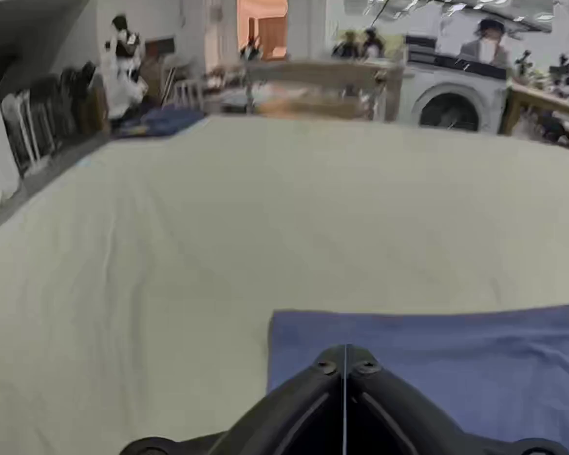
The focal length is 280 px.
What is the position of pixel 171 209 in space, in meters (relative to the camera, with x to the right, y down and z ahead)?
(-0.180, -0.027, 0.422)

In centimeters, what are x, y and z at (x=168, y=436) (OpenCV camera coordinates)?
(-9.8, 15.7, 16.5)

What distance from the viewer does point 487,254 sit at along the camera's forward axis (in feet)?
0.946

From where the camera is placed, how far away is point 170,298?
0.279 m

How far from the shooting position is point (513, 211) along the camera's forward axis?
1.184 ft

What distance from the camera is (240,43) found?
539.0 centimetres

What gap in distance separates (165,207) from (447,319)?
41.9 centimetres

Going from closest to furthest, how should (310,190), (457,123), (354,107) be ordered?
(310,190)
(457,123)
(354,107)

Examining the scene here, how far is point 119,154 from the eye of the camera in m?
0.677

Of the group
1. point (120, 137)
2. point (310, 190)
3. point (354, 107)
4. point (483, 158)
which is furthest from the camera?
point (354, 107)

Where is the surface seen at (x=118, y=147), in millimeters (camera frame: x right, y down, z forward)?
(-505, -228, 728)

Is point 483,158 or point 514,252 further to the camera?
point 483,158

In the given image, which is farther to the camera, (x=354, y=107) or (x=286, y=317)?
(x=354, y=107)

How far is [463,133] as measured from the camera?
0.752 meters

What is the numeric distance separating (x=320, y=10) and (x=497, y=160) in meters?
5.952

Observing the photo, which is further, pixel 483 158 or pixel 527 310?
pixel 483 158

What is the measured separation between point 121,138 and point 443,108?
1.432m

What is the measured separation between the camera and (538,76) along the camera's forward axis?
3.644m

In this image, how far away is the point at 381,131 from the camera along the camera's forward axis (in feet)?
2.408

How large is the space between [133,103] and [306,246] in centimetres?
368.1

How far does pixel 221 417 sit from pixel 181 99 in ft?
14.770

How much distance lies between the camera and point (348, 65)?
3.986 feet

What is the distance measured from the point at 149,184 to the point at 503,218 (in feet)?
2.087
